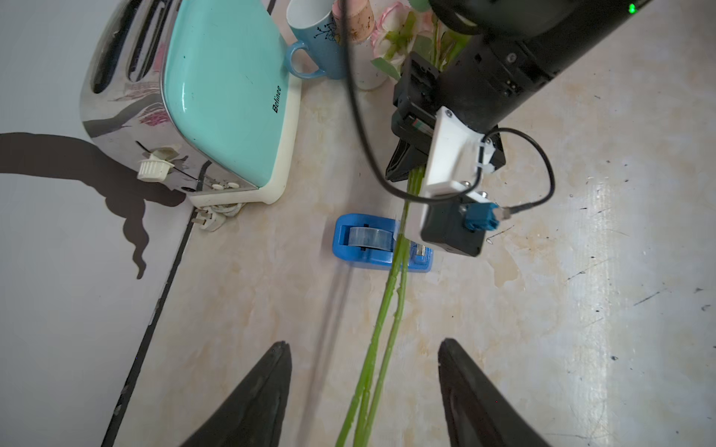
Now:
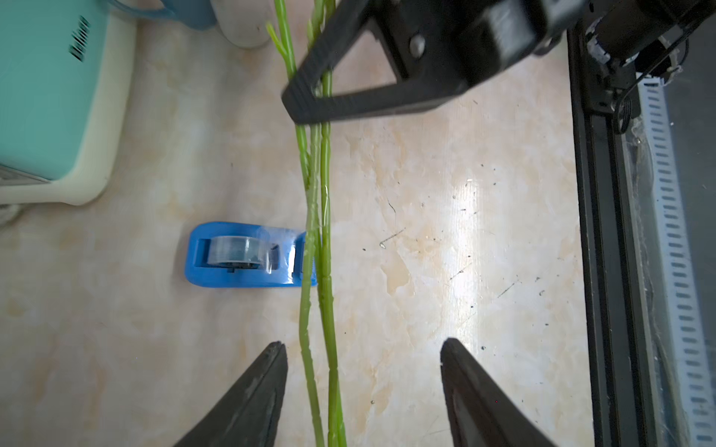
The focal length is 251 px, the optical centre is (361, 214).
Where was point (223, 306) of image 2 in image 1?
[352, 280]
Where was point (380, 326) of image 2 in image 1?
[487, 315]
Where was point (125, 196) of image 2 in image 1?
[292, 198]
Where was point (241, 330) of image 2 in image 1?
[365, 301]
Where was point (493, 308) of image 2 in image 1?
[627, 316]
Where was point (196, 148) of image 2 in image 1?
[336, 163]
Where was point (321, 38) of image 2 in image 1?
moved
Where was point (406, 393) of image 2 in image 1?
[516, 385]
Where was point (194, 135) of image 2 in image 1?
[334, 154]
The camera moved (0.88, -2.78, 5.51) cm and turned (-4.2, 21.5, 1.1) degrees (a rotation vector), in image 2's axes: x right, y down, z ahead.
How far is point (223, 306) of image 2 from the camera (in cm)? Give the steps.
In image 1: (352, 280)
Lens distortion: small
Corrected for the turn = (352, 280) rotated by (4.2, -21.5, -1.1) degrees = (254, 266)
Disparity in y = 266 - 306 = -40 px
Pixels from centre = 266 - 214 = 52 px
Depth = (focal length · move down - pixels from centre · move ahead) / disparity = (251 · (-2.78) - 52 · 5.51) / (-40) = (-697.78 - 286.52) / (-40) = -984.3 / (-40) = 24.6 cm
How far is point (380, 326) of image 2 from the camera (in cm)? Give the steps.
In image 1: (487, 315)
Lens distortion: small, but non-square pixels can throw off triangulation
Estimated depth ≈ 26.0 cm
